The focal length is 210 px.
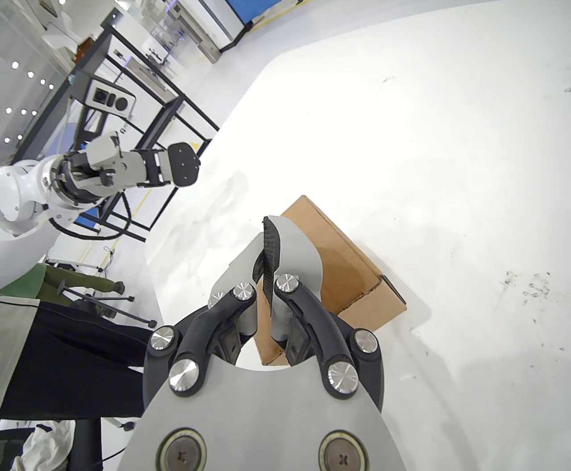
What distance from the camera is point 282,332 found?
0.287ft

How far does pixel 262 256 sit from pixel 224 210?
26.8 cm

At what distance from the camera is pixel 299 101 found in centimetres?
36.5

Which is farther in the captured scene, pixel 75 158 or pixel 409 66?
pixel 409 66

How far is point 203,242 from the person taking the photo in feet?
1.186

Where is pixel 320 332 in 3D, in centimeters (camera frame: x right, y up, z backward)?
(1.4, -3.3, -6.8)

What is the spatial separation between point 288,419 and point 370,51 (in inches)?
17.05

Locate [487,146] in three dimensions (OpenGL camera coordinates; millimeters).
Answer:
(178, 71, -161)

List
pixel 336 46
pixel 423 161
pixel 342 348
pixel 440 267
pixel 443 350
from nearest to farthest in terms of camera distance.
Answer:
1. pixel 342 348
2. pixel 443 350
3. pixel 440 267
4. pixel 423 161
5. pixel 336 46

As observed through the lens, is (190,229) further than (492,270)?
Yes

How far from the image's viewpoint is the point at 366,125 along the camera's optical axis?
25.1cm

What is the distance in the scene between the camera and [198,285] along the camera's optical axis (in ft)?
1.042

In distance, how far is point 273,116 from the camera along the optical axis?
15.76 inches

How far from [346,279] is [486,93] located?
23.1cm

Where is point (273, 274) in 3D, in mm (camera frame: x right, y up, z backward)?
(-1, -20, -100)

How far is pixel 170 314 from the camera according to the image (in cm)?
33.0

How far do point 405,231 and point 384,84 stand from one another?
0.208 metres

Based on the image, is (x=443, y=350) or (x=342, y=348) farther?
(x=443, y=350)

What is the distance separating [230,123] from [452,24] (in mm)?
436

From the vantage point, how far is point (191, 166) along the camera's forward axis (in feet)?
0.941

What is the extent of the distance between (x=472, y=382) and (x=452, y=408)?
0.066 feet

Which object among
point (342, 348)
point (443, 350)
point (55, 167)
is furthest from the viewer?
point (55, 167)

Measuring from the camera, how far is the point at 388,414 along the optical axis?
5.25 inches
